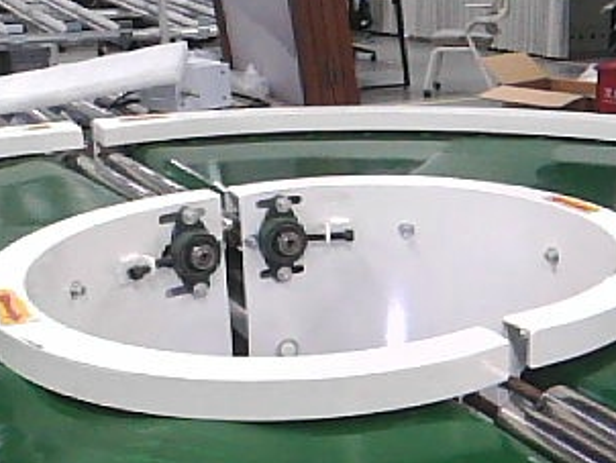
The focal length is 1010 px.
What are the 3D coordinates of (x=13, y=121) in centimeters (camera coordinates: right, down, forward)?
(-55.6, -20.7, 199.7)

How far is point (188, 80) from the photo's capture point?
6.965ft

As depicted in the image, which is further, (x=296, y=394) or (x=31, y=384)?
(x=31, y=384)

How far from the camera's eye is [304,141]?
169.4cm

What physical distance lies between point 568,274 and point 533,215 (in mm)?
92

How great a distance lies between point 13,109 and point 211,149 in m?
0.54

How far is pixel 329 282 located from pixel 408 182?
0.517 ft

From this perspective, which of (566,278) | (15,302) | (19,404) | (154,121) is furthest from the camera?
(154,121)

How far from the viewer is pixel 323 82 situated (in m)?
2.19

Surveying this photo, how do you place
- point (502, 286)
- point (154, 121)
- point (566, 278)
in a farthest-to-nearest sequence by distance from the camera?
1. point (154, 121)
2. point (502, 286)
3. point (566, 278)

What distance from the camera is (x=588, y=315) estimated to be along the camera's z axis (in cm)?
78.4

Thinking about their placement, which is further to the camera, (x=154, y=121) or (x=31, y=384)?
(x=154, y=121)

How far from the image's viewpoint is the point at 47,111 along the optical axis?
204.0 centimetres

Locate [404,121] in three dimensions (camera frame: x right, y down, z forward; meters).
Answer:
(0.170, -0.192, 1.767)

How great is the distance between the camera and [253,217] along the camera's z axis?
1208 millimetres

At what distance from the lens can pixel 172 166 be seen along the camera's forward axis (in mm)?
1531

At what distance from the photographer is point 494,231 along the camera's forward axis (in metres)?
1.17

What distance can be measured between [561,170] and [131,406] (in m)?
0.90

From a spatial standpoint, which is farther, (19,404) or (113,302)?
(113,302)

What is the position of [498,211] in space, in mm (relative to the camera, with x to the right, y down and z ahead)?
(223, -24, 1171)

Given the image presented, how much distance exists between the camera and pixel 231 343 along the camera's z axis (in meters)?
1.22

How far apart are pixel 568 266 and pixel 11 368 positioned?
585 millimetres

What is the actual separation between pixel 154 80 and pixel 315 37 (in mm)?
352
